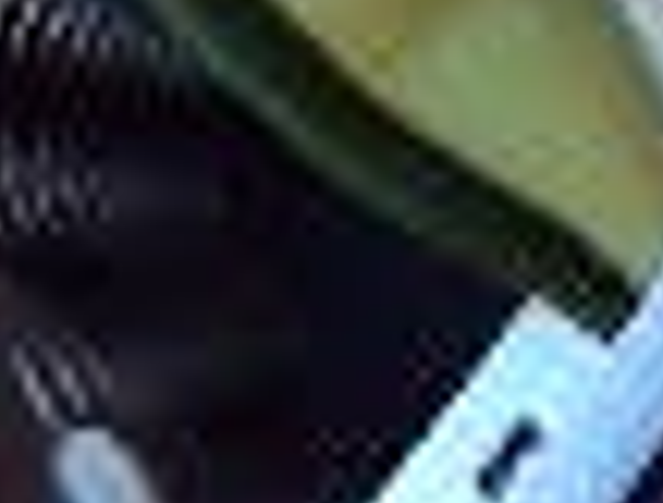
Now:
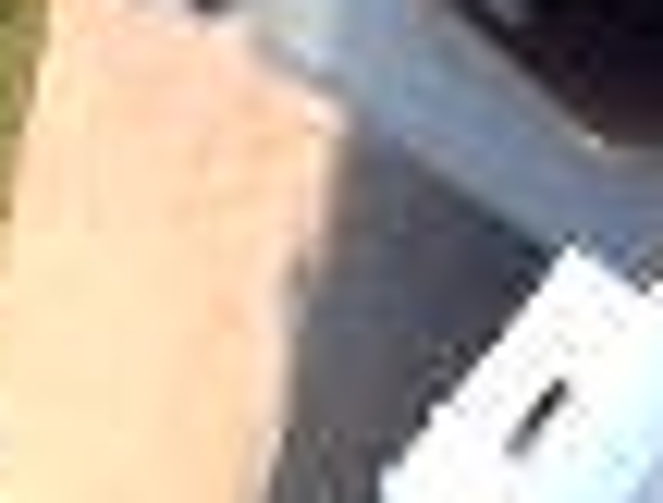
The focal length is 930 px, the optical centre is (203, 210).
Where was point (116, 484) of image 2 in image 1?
out of view
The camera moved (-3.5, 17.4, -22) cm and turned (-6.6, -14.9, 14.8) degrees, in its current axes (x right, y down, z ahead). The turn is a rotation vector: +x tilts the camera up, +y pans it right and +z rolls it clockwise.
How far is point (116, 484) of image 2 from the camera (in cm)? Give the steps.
Match in image 1: out of view, so can't triangulate
Estimated depth ≈ 173.5 cm
